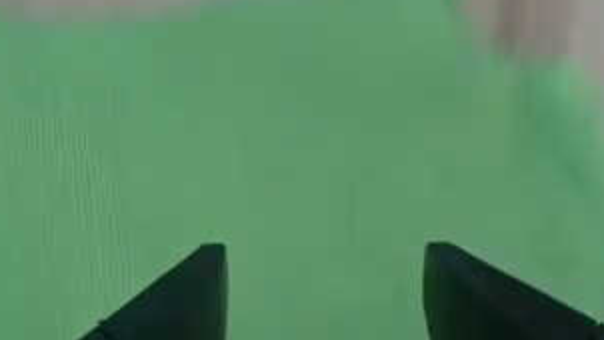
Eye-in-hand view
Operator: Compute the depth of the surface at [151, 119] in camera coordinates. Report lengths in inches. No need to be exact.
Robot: 8 inches
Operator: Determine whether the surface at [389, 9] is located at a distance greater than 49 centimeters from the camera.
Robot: No
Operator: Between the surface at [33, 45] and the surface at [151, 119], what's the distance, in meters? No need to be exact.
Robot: 0.05 meters
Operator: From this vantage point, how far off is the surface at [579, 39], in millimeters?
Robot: 225 millimeters
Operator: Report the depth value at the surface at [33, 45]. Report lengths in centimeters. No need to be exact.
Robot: 21 centimeters
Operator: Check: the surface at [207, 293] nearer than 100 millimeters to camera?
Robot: Yes
